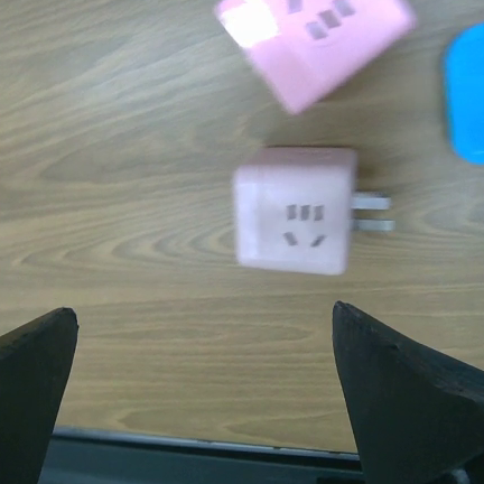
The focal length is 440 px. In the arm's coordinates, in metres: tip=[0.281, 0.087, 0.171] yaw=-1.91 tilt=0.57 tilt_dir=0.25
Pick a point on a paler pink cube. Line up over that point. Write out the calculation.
Paler pink cube: pixel (307, 36)
Where the gripper would land: (264, 233)
Gap right in the image ≈ 0.018 m
Gap up in the image ≈ 0.088 m
Image right, in the arm's axes = (cos(yaw), sin(yaw)) = (cos(-1.91), sin(-1.91)) = (-0.333, -0.943)
Image up, in the arm's axes = (-sin(yaw), cos(yaw)) = (0.943, -0.333)
Move = gap right × image right + gap up × image up = 0.018 × (-0.333, -0.943) + 0.088 × (0.943, -0.333) = (0.077, -0.046) m
New position = tip + move = (0.281, 0.087) + (0.077, -0.046) = (0.358, 0.041) m
Length of the move = √(0.077² + (-0.046)²) = 0.090 m
Lined up before the move (within 0.02 m)? 0.090 ≥ 0.02, so no
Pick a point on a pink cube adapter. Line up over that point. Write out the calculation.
Pink cube adapter: pixel (297, 201)
Where the gripper would land: (264, 233)
Gap right in the image ≈ 0.016 m
Gap up in the image ≈ 0.017 m
Image right, in the arm's axes = (cos(yaw), sin(yaw)) = (cos(-1.91), sin(-1.91)) = (-0.333, -0.943)
Image up, in the arm's axes = (-sin(yaw), cos(yaw)) = (0.943, -0.333)
Move = gap right × image right + gap up × image up = 0.016 × (-0.333, -0.943) + 0.017 × (0.943, -0.333) = (0.011, -0.021) m
New position = tip + move = (0.281, 0.087) + (0.011, -0.021) = (0.292, 0.066) m
Length of the move = √(0.011² + (-0.021)²) = 0.024 m
Lined up before the move (within 0.02 m)? 0.024 ≥ 0.02, so no
